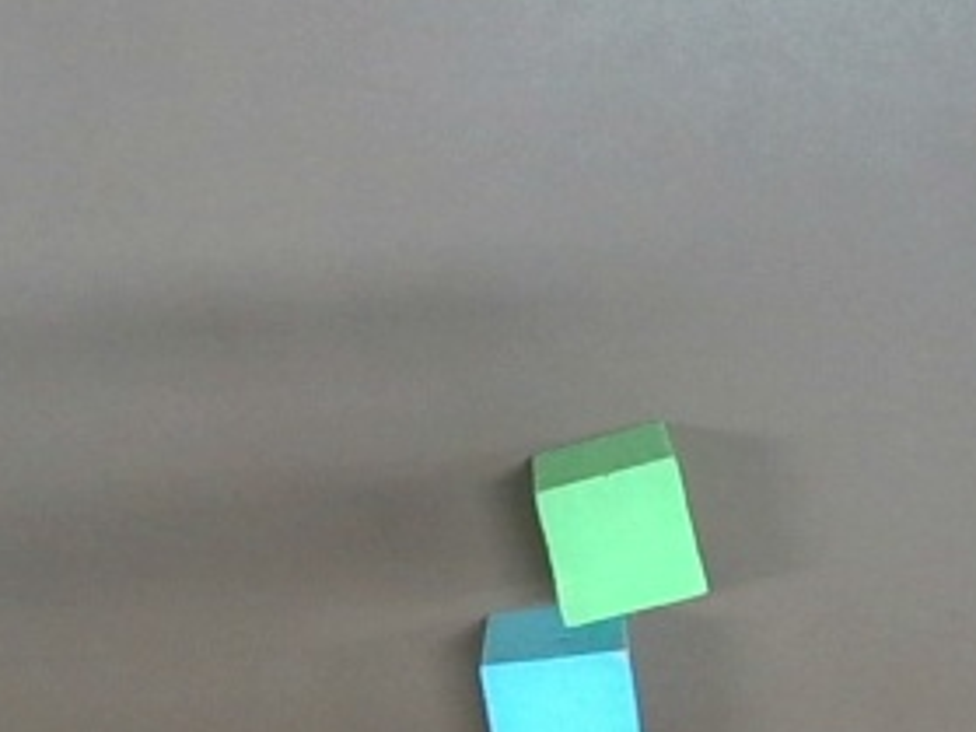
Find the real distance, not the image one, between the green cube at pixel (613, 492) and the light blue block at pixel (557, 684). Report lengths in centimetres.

8.7 cm.

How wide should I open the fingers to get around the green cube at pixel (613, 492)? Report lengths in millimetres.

57 mm.

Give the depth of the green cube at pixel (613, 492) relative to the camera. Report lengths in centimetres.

53.9 cm.

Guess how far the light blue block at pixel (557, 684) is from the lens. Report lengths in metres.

0.560 m.

